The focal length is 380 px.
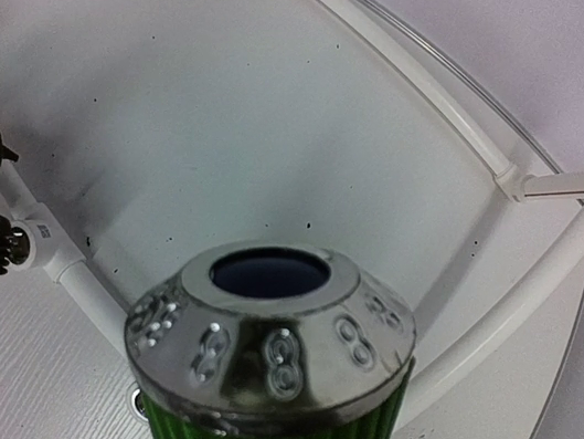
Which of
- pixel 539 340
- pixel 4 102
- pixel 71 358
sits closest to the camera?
pixel 71 358

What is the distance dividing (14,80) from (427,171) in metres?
0.459

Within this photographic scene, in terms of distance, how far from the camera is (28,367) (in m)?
0.249

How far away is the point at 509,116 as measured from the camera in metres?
0.465

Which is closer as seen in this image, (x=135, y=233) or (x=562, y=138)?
(x=135, y=233)

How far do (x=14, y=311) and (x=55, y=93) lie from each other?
0.705 ft

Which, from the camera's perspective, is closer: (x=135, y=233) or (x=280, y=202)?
(x=135, y=233)

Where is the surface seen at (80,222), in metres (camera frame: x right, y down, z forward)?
(-0.183, 0.002, 0.294)

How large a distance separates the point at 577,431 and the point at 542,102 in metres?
0.430

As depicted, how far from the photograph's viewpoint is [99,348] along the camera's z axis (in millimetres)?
271

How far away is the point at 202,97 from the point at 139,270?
17.6 cm

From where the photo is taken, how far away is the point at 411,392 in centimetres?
24.2

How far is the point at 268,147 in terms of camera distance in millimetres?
358

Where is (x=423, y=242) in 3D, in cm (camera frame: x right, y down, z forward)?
(13.4, 2.3, 37.2)

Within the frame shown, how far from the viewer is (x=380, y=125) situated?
398mm

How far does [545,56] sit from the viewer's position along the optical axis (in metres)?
0.390

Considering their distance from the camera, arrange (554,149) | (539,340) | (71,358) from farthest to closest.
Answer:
(554,149) → (539,340) → (71,358)

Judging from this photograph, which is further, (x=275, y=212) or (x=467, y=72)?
(x=467, y=72)

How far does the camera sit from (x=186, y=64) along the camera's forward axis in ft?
1.185

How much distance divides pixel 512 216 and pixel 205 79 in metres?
0.387

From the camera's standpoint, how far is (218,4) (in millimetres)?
395

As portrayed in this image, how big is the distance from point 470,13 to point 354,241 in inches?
13.66

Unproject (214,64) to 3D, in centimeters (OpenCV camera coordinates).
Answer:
(-7.9, -16.2, 36.9)
